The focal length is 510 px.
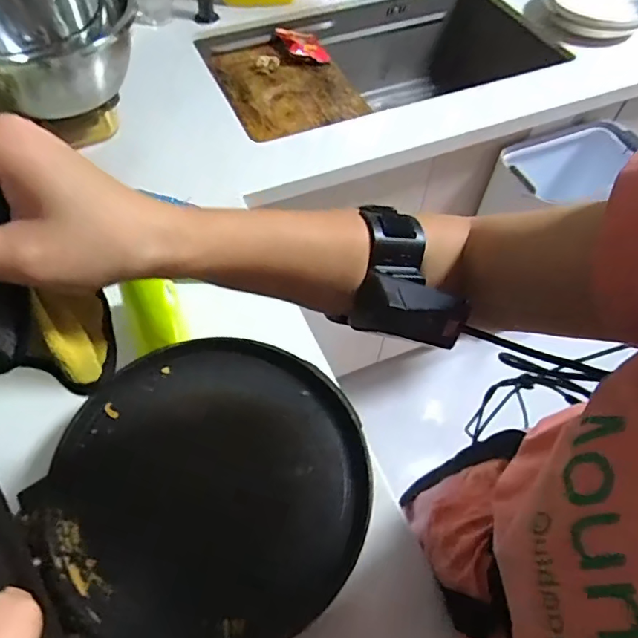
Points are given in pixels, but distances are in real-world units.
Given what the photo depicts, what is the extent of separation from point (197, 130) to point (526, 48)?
2.757 ft

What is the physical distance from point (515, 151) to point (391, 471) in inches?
24.01

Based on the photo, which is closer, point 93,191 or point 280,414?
point 93,191

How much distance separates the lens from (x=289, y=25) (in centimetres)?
101.2

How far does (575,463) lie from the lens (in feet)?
0.86

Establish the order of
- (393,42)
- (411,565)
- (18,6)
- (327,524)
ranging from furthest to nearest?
1. (393,42)
2. (18,6)
3. (411,565)
4. (327,524)

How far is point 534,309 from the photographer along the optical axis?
299 mm

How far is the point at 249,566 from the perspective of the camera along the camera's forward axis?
0.42m

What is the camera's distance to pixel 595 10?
99.6cm

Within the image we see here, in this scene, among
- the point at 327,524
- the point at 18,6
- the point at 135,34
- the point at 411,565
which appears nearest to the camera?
the point at 327,524

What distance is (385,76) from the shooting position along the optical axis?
1.21m

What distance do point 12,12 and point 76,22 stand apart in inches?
3.03

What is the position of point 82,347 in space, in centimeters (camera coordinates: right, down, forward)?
(-12.2, 1.5, 25.7)

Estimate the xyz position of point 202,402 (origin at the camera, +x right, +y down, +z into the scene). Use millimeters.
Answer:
(-117, 84, 503)

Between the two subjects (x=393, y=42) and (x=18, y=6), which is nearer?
(x=18, y=6)

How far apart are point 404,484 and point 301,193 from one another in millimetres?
477

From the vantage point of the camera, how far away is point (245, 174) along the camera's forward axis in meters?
0.84

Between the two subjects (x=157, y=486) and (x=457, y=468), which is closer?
(x=157, y=486)

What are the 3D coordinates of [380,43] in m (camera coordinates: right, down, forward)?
(0.132, -0.599, 1.145)

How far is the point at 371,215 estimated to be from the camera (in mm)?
313

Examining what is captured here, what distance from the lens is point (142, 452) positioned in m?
0.48

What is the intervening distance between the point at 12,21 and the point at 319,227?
0.66 meters

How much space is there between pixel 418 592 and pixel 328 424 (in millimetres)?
182
